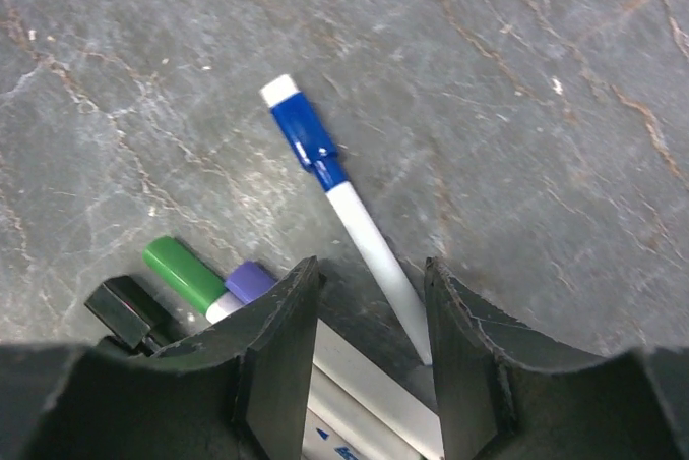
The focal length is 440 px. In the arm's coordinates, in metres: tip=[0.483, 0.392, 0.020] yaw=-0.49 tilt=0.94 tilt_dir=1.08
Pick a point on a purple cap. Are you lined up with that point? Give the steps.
Purple cap: at (250, 281)
Spot straight below the gripper: (371, 266)
Offset right in the image ≈ -0.041 m
Offset up in the image ≈ -0.005 m
Image right, in the arm's axes = (cos(yaw), sin(yaw)) = (cos(-0.49), sin(-0.49)) = (0.882, -0.471)
Image up, in the arm's axes = (-sin(yaw), cos(yaw)) = (0.471, 0.882)
Move = offset right * image right + offset up * image up = -0.041 * (0.882, -0.471) + (-0.005) * (0.471, 0.882) = (-0.039, 0.015) m
Target = tip + move = (0.483, 0.392) + (-0.039, 0.015) = (0.444, 0.407) m
Length of the move = sqrt((-0.039)^2 + 0.015^2) = 0.042 m
Lined up (within 0.02 m)? 0.042 >= 0.02, so no
